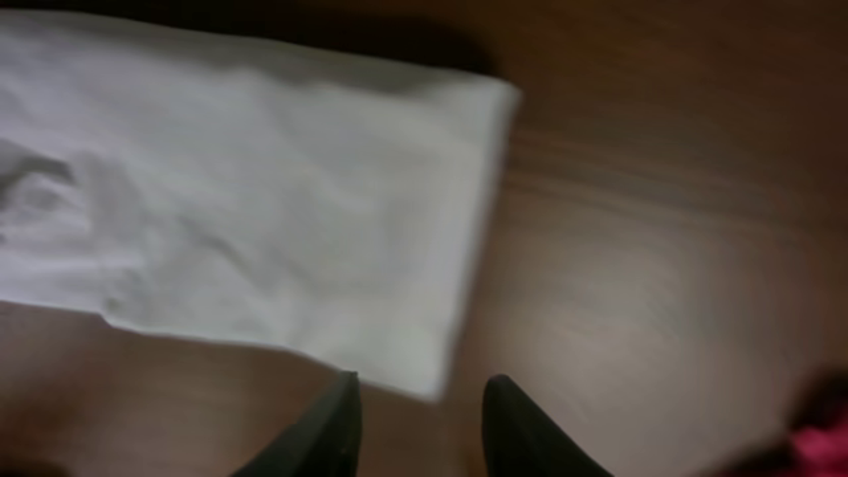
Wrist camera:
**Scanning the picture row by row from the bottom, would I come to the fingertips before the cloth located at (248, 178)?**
yes

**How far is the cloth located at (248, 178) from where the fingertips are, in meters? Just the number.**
0.153

